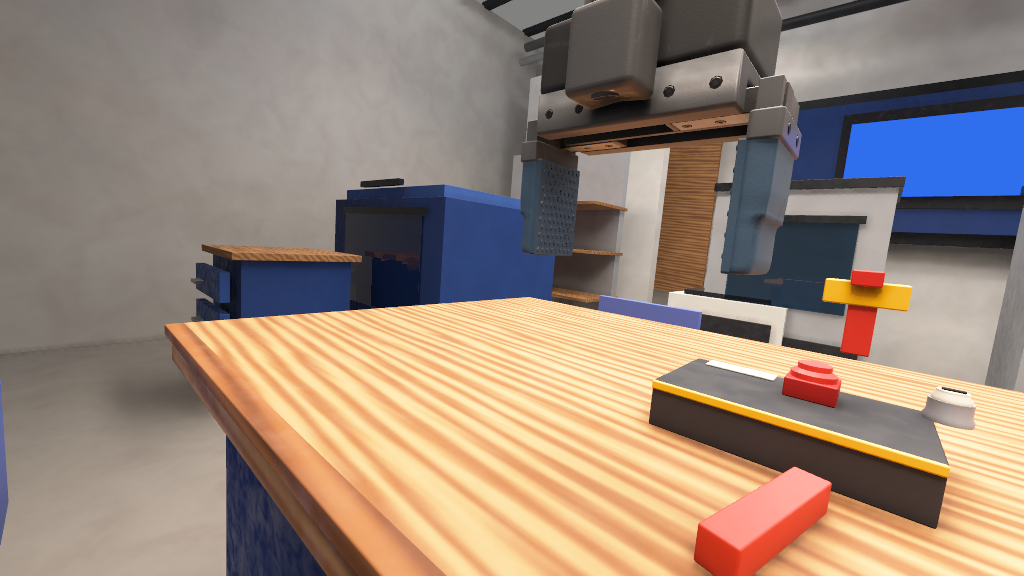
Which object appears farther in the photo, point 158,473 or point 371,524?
point 158,473

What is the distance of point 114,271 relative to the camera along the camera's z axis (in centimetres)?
318.0

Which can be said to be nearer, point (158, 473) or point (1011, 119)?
point (158, 473)

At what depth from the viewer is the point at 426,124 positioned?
16.648ft

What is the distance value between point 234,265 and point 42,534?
50.81 inches

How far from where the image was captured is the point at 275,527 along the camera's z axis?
60.9 centimetres

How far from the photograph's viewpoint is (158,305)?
3.403 meters

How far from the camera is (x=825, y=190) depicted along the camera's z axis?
8.587 ft

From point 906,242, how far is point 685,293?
2127 millimetres

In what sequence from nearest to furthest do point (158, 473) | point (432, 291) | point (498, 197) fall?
point (158, 473)
point (432, 291)
point (498, 197)

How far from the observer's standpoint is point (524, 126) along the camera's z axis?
6.384 metres

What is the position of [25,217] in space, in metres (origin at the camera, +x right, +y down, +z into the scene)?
(-3.388, -0.491, 2.816)

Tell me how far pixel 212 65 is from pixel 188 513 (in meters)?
3.651

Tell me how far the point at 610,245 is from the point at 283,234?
10.770 ft

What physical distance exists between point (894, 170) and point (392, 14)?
5204 millimetres

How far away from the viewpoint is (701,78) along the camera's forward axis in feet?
0.511

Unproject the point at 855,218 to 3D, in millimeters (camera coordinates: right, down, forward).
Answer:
(2130, -431, 2507)

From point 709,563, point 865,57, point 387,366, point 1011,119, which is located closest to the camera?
point 709,563

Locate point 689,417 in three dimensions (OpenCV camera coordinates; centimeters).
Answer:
(19.7, 14.4, 44.9)

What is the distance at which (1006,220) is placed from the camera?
10.239 ft

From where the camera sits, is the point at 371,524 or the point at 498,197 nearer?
the point at 371,524

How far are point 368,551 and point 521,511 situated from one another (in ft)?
0.362

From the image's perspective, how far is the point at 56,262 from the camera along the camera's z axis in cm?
295.0
